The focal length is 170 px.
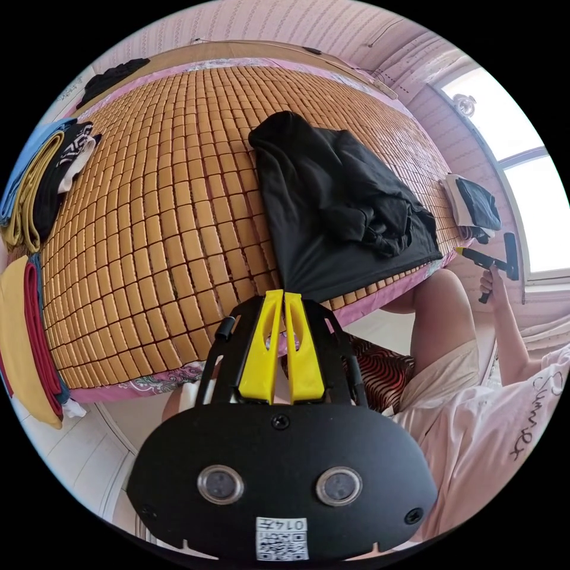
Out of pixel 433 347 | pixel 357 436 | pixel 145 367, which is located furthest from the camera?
pixel 433 347

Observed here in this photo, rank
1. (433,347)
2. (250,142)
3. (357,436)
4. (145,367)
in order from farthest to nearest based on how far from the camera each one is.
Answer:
(433,347) > (250,142) > (145,367) > (357,436)

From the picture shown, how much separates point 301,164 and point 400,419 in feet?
1.911

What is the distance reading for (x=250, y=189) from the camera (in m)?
0.244

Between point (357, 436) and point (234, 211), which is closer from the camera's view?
point (357, 436)

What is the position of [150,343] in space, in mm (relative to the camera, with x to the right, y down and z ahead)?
(-202, 77, 190)

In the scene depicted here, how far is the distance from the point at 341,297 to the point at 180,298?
0.254 metres

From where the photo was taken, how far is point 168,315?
0.649 feet

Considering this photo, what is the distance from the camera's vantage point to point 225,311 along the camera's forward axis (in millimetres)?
224

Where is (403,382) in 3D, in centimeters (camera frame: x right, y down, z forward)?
(30.8, 24.3, 34.4)

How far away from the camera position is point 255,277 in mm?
241

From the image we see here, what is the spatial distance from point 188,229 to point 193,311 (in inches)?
4.71

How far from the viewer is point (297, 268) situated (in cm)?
25.6

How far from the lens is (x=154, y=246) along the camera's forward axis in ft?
0.642

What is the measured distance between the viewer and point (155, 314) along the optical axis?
0.193 m

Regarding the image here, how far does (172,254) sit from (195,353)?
14.5cm

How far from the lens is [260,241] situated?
246mm

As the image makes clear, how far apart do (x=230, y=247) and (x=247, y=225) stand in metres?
0.043

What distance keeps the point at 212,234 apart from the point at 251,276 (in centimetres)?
8.7

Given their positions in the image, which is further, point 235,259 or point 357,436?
point 235,259

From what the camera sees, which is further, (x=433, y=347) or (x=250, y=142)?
(x=433, y=347)

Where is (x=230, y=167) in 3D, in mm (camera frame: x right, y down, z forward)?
(-99, -214, 235)

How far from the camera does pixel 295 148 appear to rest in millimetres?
245
